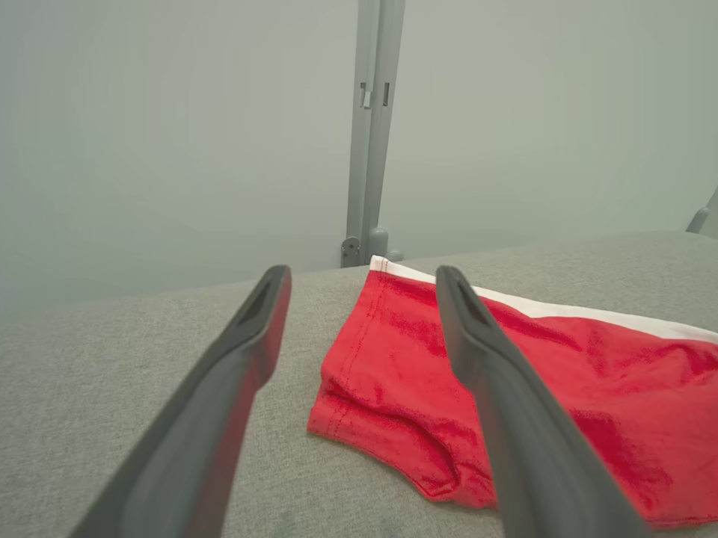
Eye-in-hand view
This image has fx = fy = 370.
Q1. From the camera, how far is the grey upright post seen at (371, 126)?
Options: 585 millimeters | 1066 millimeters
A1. 585 millimeters

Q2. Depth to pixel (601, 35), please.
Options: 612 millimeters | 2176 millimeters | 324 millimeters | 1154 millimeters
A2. 612 millimeters

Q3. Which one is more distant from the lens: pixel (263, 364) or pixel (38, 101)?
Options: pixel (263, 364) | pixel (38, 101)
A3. pixel (38, 101)

